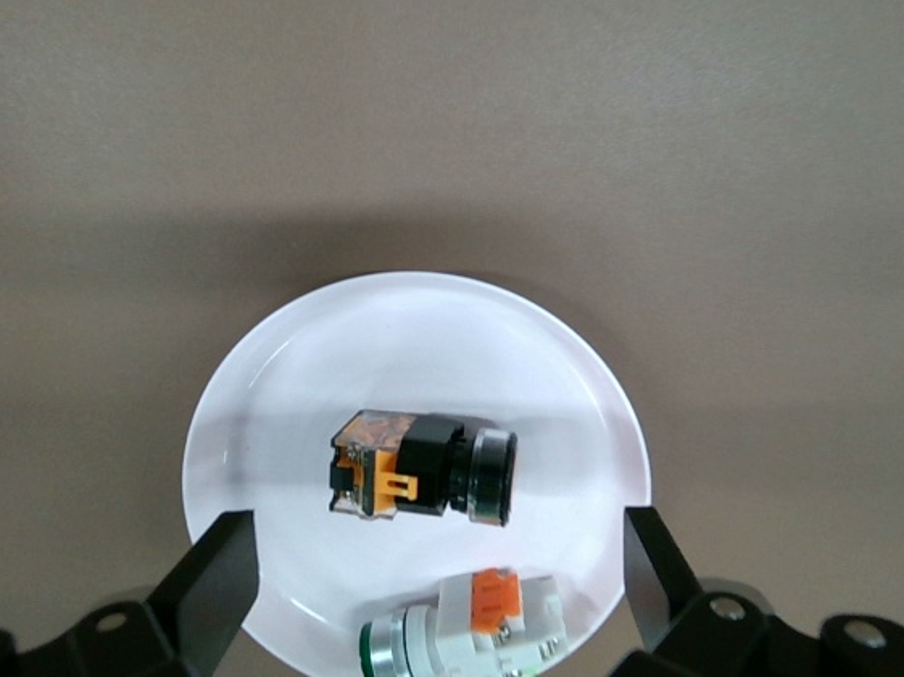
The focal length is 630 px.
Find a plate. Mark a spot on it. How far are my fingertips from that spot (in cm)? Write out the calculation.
Where the fingertips would meet: at (439, 519), depth ≈ 16.4 cm
Plate: at (418, 342), depth ≈ 24.7 cm
Forward = object depth − fingertip depth = 24.7 − 16.4 = 8.3 cm
Right of the fingertips ≈ -1.4 cm
Down from the fingertips ≈ -4.0 cm
Total distance = √(forward² + right² + down²) = √(8.3² + (-1.4)² + (-4.0)²) = 9.3 cm
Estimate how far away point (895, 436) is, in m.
0.256
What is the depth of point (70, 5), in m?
0.231
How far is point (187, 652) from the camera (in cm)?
11.4
